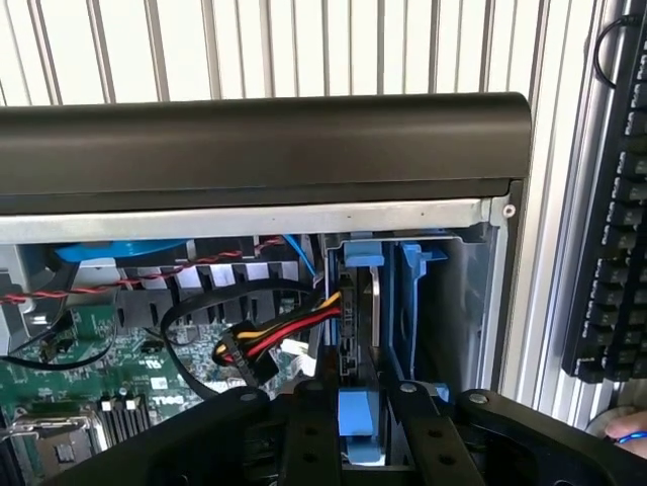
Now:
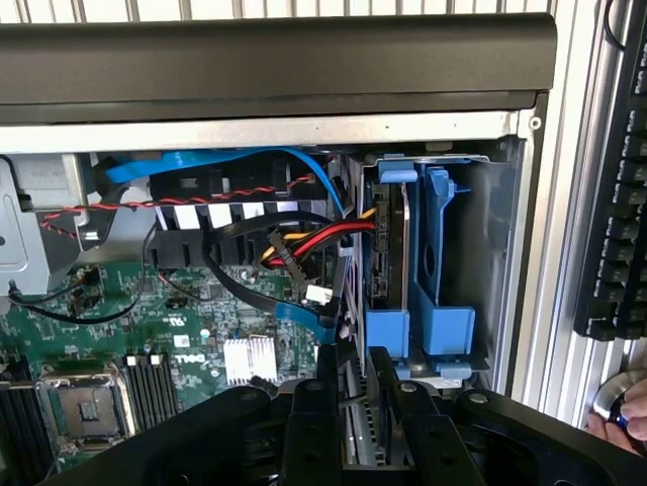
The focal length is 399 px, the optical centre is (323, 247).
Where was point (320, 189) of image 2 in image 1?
[291, 251]
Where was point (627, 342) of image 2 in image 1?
[616, 384]
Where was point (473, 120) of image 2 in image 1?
[442, 209]
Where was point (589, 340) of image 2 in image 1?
[577, 381]
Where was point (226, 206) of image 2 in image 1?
[193, 268]
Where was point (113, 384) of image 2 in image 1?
[89, 426]
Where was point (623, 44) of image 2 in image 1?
[613, 81]
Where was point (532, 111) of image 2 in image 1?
[505, 199]
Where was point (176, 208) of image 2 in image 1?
[140, 270]
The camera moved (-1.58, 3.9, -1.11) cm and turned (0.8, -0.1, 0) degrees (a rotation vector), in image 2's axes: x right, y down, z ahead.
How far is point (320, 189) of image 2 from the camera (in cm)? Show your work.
Same point in image 1: (291, 251)
Lens distortion: small
Without the rotation = (291, 251) rotated by (-0.8, 0.1, 0) degrees = (292, 257)
Shift in y = 257 - 189 = 68 px
Pixels from centre = 257 - 247 = 10 px
Depth = (focal length * move down - pixels from centre * move ahead) / shift = (399 * 3.9 - 10 * (-1.11)) / 68 = (1556.1 - (-11.1)) / 68 = 1567.2 / 68 = 23.0 cm
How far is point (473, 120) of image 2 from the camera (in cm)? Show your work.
Same point in image 1: (442, 209)
Lens distortion: small
Without the rotation = (442, 209) rotated by (-0.8, 0.1, 0) degrees = (443, 215)
Shift in y = 215 - 120 = 95 px
Pixels from centre = 215 - 247 = -32 px
Depth = (focal length * move down - pixels from centre * move ahead) / shift = (399 * 3.9 - (-32) * (-1.11)) / 95 = (1556.1 - 35.52) / 95 = 1520.58 / 95 = 16.0 cm
